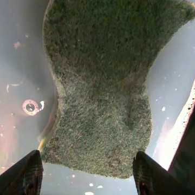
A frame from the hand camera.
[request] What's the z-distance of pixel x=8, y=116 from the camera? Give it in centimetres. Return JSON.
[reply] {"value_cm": 12.4}
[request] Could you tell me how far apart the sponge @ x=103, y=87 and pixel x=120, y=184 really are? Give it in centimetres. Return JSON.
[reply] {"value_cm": 10.2}
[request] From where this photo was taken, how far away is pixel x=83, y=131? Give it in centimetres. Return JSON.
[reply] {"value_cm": 11.5}
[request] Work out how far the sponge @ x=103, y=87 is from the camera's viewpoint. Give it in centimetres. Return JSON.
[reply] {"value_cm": 10.4}
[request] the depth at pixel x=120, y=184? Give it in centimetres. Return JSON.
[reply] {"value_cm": 15.9}
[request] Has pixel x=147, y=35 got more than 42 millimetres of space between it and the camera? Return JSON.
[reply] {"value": true}
